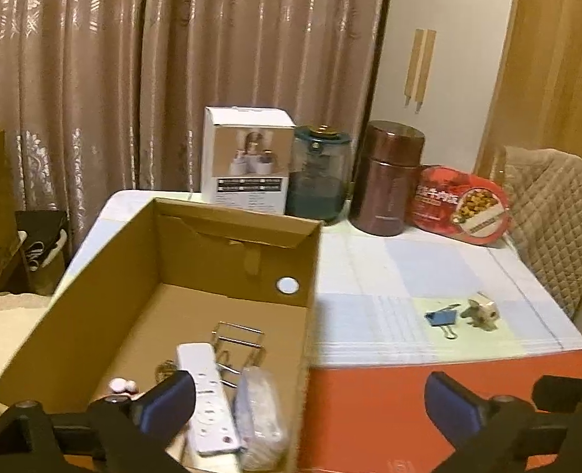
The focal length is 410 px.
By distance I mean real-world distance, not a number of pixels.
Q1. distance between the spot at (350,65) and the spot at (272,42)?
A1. 318mm or so.

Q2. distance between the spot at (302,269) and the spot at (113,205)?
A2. 427mm or so.

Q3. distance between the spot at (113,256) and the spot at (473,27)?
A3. 905mm or so.

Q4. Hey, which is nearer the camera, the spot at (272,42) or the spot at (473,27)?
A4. It looks like the spot at (473,27) is nearer.

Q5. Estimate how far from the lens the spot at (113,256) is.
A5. Around 402mm.

